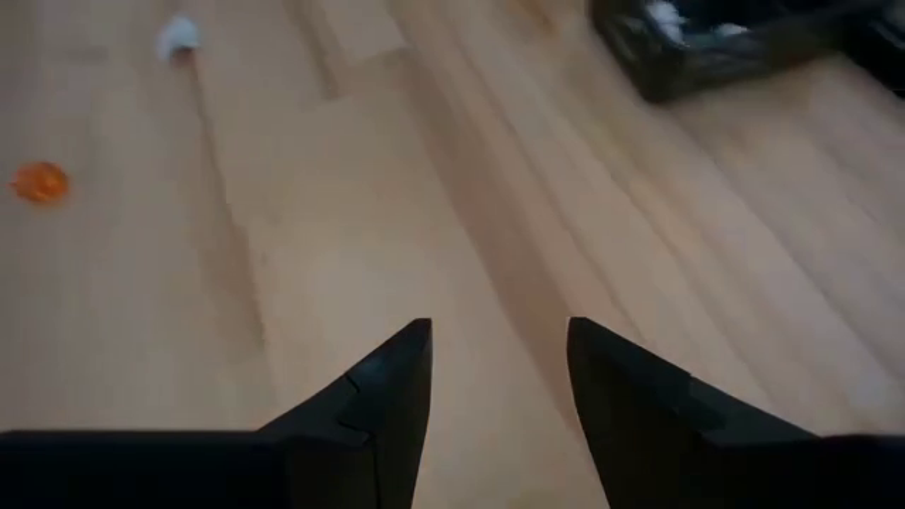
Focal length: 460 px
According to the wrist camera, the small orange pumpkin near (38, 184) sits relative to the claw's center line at 0.2 inches up.
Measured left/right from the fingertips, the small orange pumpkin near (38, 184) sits 9.5 inches to the left.
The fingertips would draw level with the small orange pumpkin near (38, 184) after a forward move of 6.0 inches.
